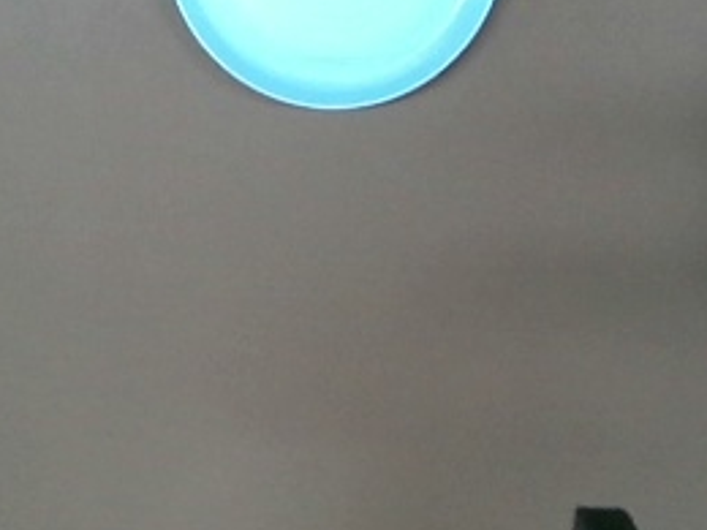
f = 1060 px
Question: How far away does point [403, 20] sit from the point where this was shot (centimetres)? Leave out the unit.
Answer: 57.8

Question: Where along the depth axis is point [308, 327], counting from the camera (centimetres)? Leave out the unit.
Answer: 63.4

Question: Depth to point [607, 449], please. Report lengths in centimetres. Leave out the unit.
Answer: 65.0

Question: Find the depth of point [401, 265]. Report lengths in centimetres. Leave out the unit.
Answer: 62.3

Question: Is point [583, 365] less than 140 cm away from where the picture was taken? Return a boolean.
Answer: True

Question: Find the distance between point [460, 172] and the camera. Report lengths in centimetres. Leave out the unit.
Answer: 60.7

